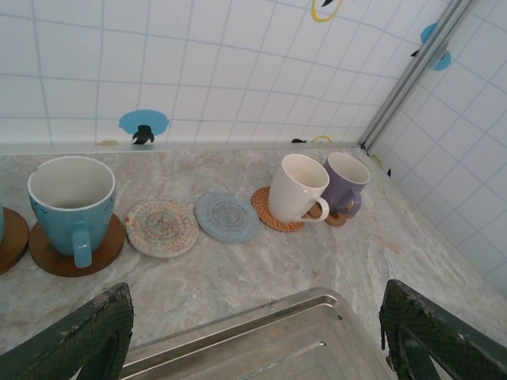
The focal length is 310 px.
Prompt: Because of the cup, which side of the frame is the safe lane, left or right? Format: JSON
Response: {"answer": "right"}

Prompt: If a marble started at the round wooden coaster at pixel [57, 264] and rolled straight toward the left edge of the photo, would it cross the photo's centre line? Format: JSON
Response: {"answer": "no"}

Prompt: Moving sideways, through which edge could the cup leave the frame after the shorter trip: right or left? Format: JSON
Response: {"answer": "left"}

